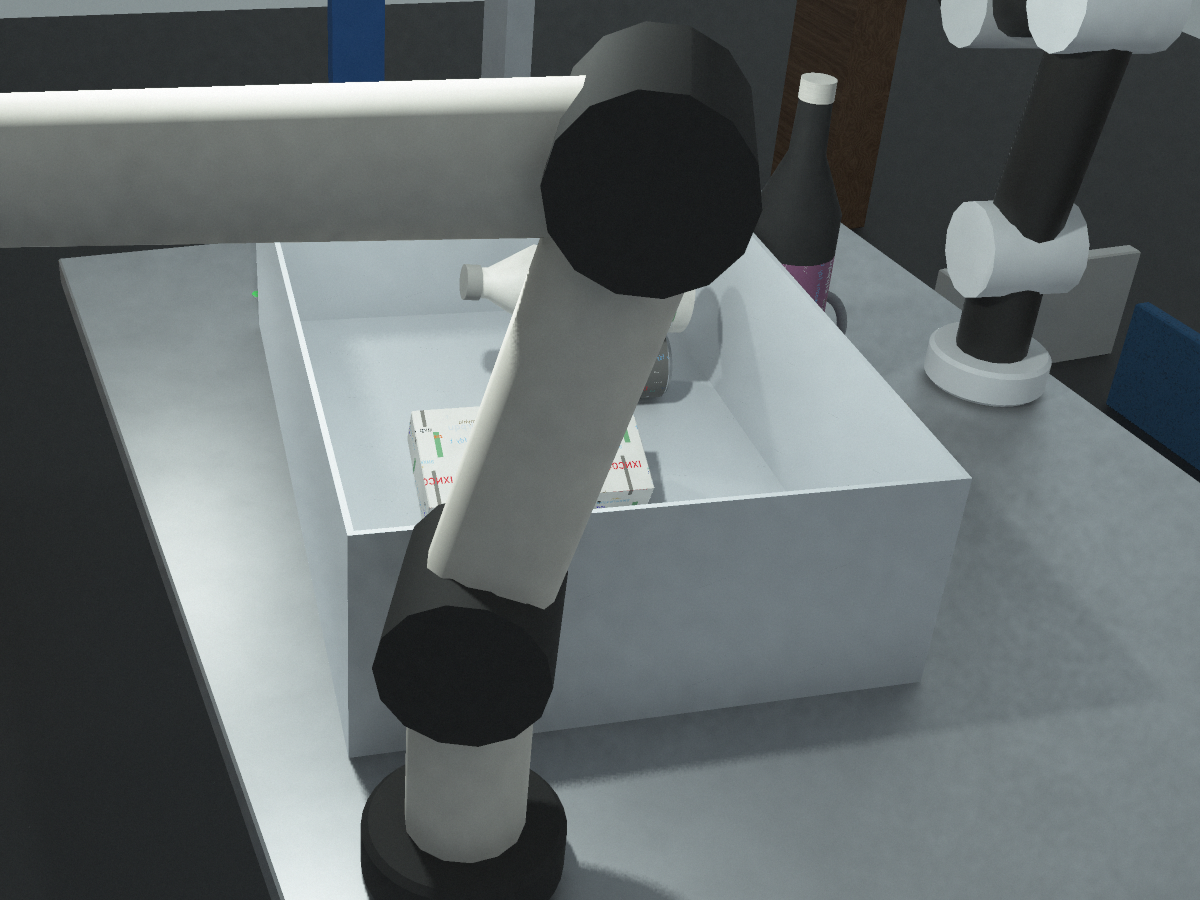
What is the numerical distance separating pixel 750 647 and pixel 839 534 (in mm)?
98

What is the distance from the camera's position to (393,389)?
133.3 centimetres

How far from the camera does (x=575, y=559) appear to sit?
90.6 cm

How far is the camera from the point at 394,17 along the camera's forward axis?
5.562 meters

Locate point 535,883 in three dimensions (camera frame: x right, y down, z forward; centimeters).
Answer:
(-3.6, 23.9, 82.6)

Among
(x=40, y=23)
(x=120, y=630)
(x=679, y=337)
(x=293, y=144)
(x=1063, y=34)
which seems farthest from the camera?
(x=40, y=23)

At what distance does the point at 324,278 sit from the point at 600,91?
0.856 meters

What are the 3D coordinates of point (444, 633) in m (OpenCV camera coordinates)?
(-0.075, 0.089, 0.726)

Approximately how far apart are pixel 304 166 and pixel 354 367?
0.740 meters

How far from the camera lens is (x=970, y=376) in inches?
54.92

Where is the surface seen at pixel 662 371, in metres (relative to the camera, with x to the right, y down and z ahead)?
(0.055, -0.069, 1.320)

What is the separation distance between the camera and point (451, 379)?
1.357 m

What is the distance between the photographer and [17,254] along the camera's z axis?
360.2 centimetres

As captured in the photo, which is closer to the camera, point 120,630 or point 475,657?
point 475,657

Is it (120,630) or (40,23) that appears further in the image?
(40,23)

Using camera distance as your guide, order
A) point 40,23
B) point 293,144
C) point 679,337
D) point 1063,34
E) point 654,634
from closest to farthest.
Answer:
point 293,144
point 654,634
point 1063,34
point 679,337
point 40,23

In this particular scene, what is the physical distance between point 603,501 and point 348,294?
0.403 m

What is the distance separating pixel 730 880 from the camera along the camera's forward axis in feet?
2.885

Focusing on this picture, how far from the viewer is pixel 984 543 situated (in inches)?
47.52

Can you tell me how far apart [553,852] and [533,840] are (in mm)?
14

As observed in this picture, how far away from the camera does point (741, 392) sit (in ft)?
4.334

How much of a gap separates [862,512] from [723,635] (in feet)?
0.396

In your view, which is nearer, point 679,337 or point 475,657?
point 475,657
